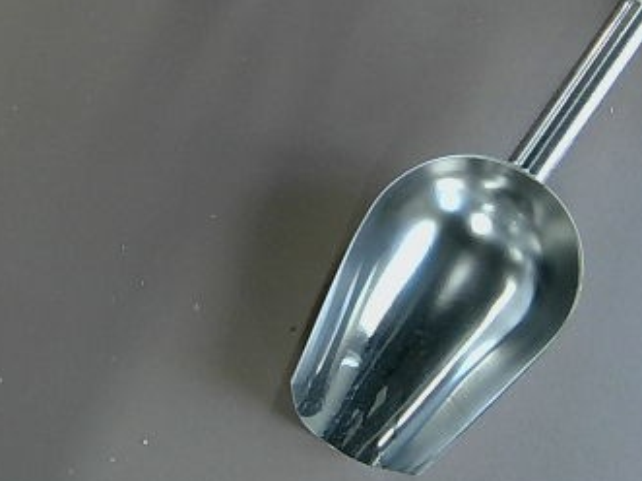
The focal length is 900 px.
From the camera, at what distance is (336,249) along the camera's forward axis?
0.43 m

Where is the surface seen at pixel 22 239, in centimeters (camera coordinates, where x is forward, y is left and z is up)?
(40.3, 13.7, 0.0)

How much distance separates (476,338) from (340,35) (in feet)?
0.51

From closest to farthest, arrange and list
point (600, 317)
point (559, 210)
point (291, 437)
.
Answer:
1. point (559, 210)
2. point (291, 437)
3. point (600, 317)

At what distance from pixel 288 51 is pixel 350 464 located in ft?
0.64

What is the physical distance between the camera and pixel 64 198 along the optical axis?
408 mm

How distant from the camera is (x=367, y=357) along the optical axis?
16.25 inches

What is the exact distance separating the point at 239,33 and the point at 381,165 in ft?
0.31

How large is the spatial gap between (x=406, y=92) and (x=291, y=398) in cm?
15.6

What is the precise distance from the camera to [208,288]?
41.6 cm

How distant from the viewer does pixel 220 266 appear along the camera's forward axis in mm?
417

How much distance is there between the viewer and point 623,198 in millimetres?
451

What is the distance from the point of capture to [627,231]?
450mm

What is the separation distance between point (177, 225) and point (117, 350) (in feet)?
0.21

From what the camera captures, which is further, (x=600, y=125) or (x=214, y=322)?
(x=600, y=125)

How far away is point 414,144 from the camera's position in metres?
0.44

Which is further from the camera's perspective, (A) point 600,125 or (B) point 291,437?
(A) point 600,125

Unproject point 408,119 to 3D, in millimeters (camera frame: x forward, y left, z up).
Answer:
(437, -42, 59)

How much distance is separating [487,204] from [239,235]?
11.4 centimetres

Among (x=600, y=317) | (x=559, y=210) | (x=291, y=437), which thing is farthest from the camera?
(x=600, y=317)

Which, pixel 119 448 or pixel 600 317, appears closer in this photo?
pixel 119 448

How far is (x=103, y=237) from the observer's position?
409 mm

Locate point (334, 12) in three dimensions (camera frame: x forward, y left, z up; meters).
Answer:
(0.435, -0.007, 0.112)
